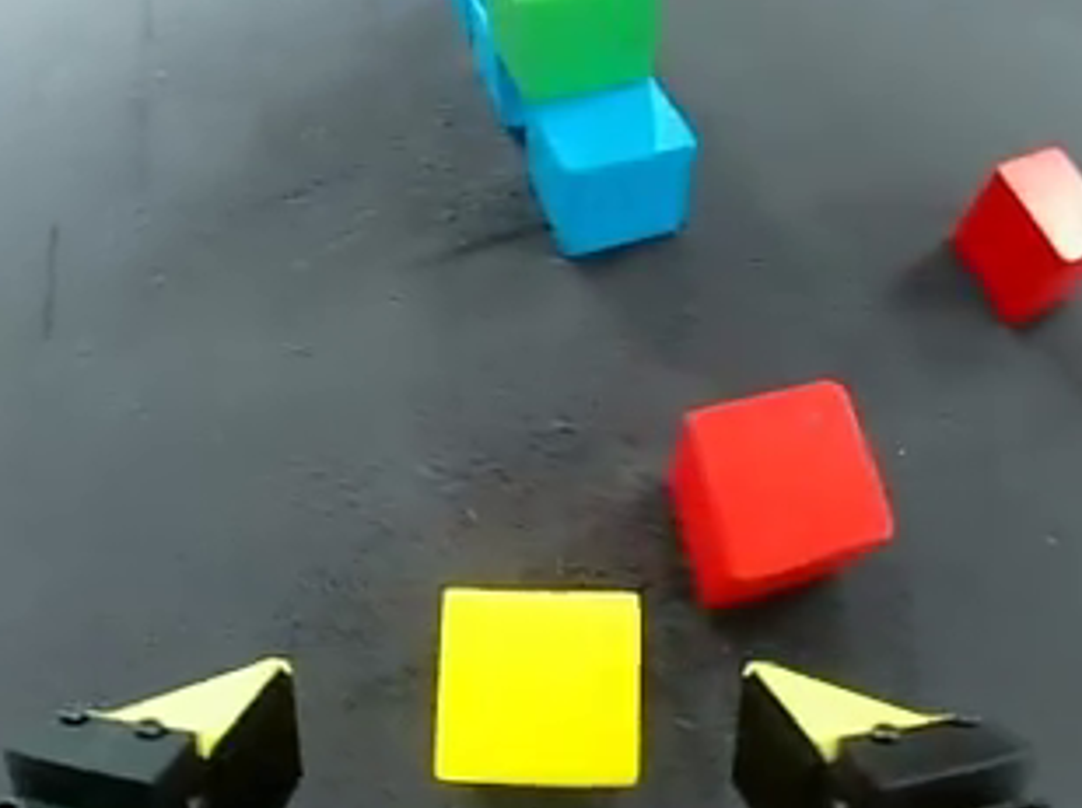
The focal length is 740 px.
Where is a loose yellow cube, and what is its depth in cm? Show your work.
Location: (533, 683)
Opposite edges: (435, 689), (639, 689)
Span in pixels = 639 - 435 = 204 px
Physical span ≈ 3.1 cm
Depth = focal length · physical span / span in pixels = 740 · 3.1 / 204 = 11.2 cm
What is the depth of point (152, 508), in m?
0.151
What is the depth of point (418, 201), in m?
0.184
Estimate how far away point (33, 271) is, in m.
0.185
